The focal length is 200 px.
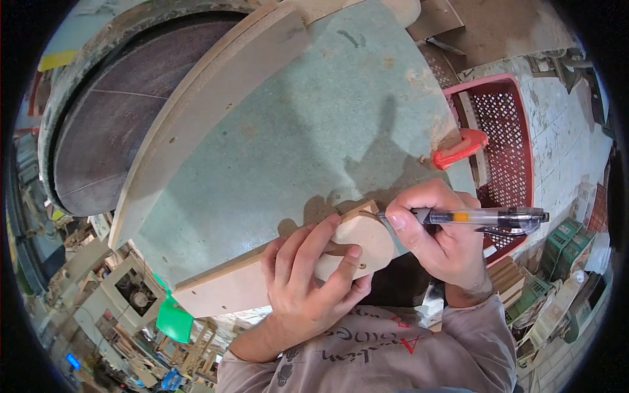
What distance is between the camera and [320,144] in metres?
0.163

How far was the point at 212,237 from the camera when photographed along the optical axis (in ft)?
0.702

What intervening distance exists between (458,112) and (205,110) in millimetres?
844

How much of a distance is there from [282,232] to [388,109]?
0.496 ft

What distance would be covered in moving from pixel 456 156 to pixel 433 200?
0.195 feet

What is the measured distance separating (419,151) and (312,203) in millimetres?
108

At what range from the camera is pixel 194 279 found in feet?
0.831

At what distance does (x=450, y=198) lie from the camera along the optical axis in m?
0.107

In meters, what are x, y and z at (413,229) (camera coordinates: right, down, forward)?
(0.066, 0.019, 0.124)

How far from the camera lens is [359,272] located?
18.9 cm

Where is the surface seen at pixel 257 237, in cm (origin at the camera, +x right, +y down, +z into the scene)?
(-6.2, 3.8, 20.6)

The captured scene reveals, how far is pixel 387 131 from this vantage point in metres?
0.152

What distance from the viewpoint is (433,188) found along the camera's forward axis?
11.3 centimetres

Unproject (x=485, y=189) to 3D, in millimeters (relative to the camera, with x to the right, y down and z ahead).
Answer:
(804, -54, 705)

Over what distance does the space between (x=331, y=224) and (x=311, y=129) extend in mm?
80

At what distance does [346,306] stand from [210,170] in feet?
0.635

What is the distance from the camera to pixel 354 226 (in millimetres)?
170

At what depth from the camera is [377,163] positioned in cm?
16.4
